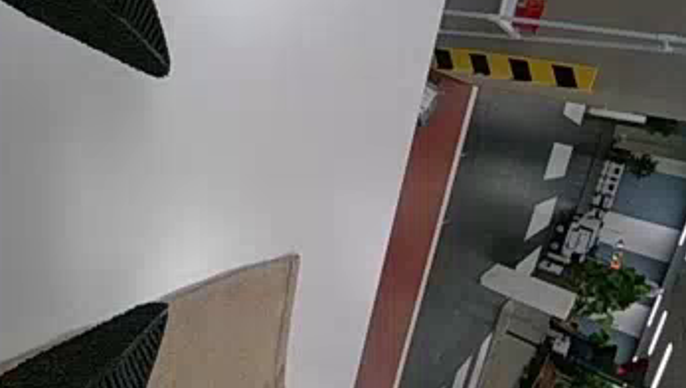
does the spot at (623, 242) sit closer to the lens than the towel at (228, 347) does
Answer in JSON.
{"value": false}

